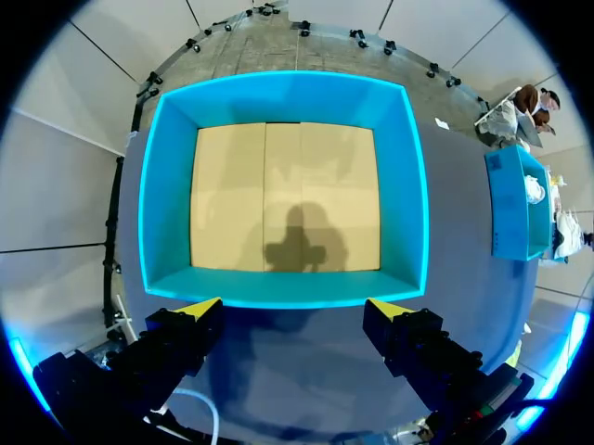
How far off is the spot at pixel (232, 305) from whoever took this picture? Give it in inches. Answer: About 8.0 inches
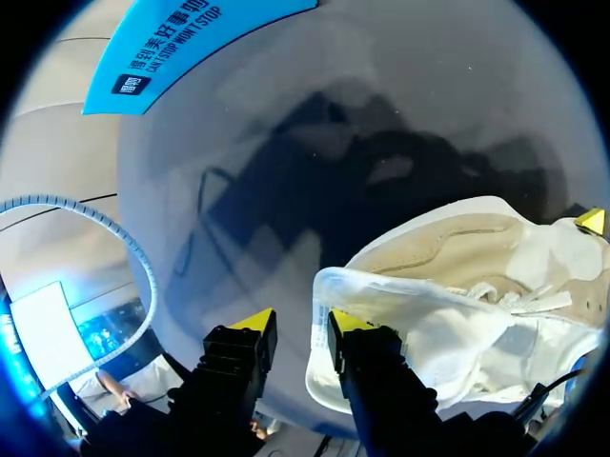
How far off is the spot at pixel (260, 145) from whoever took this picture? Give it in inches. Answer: About 6.3 inches
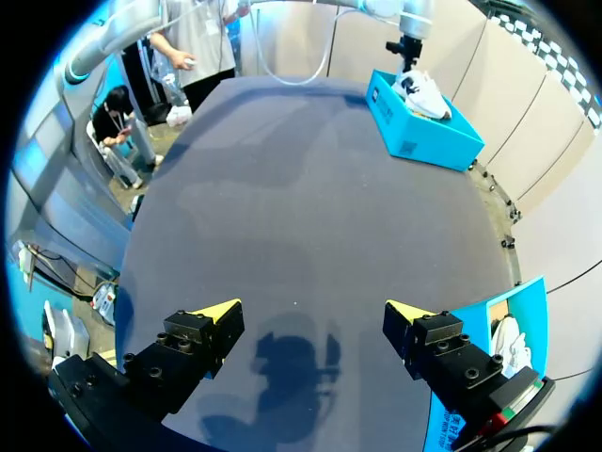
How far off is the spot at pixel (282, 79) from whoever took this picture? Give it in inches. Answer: About 27.1 inches
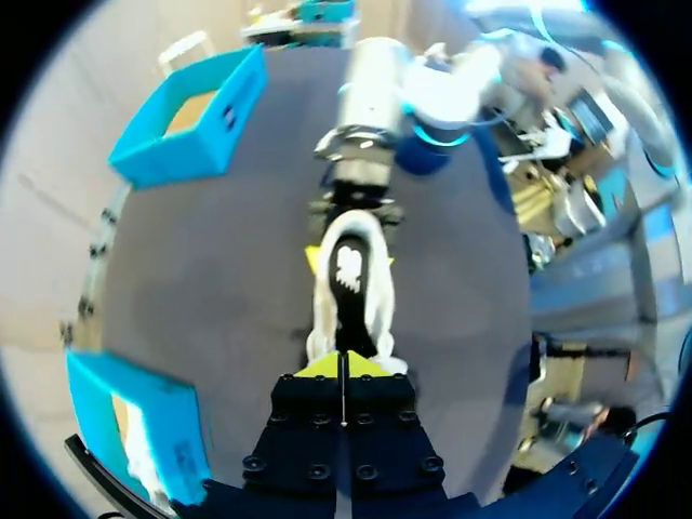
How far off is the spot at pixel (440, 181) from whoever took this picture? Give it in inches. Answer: About 16.3 inches
